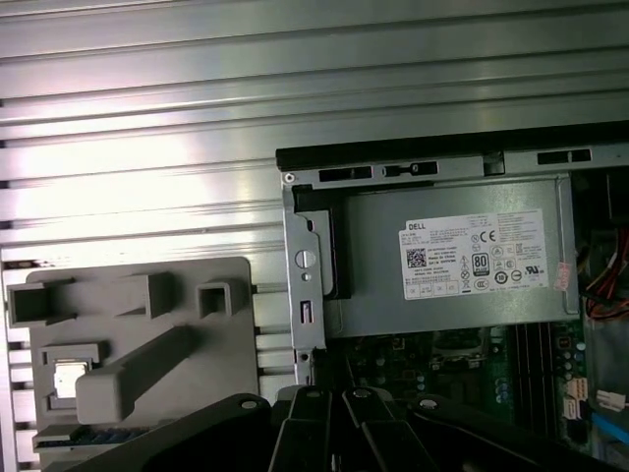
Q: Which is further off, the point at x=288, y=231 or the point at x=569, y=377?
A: point at x=569, y=377
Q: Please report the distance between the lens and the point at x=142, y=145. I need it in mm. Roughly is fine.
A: 373
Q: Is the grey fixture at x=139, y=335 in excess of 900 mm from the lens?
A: no
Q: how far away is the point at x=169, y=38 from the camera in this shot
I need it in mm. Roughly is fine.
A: 370
